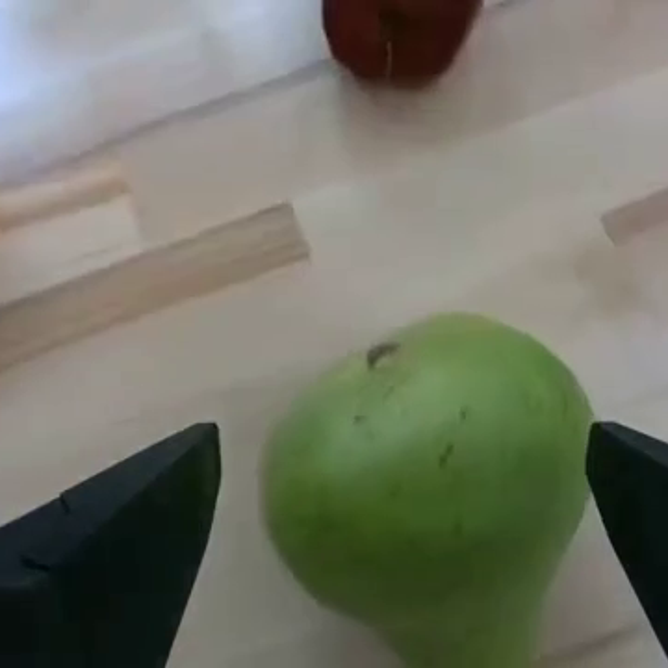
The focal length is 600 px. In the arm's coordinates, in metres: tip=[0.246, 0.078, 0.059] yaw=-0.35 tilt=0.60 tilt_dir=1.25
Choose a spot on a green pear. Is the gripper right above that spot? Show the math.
Green pear: pixel (431, 481)
Spot straight below the gripper: (404, 447)
Error right in the picture ~ 0.005 m
Error up in the picture ~ -0.006 m
Picture right, in the arm's axes = (cos(yaw), sin(yaw)) = (cos(-0.35), sin(-0.35)) = (0.939, -0.343)
Picture up, in the arm's axes = (-sin(yaw), cos(yaw)) = (0.343, 0.939)
Move = error right * picture right + error up * picture up = 0.005 * (0.939, -0.343) + (-0.006) * (0.343, 0.939) = (0.003, -0.007) m
Target = tip + move = (0.246, 0.078) + (0.003, -0.007) = (0.249, 0.071) m
Distance to move = sqrt(0.003**2 + (-0.007)**2) = 0.008 m
Lined up (within 0.02 m)? 0.008 < 0.02, so yes
